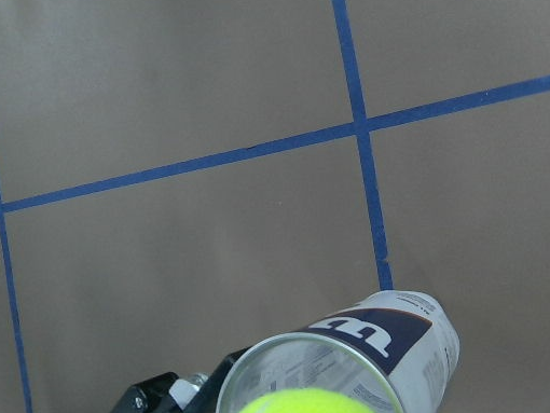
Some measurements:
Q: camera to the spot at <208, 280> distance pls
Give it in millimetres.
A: 439
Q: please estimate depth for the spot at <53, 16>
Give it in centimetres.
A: 49.9
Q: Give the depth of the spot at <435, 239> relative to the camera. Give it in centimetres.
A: 36.6
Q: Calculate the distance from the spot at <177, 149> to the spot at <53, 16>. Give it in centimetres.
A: 19.9
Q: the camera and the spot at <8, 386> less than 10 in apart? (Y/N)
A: N
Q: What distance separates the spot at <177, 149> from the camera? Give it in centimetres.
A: 44.8
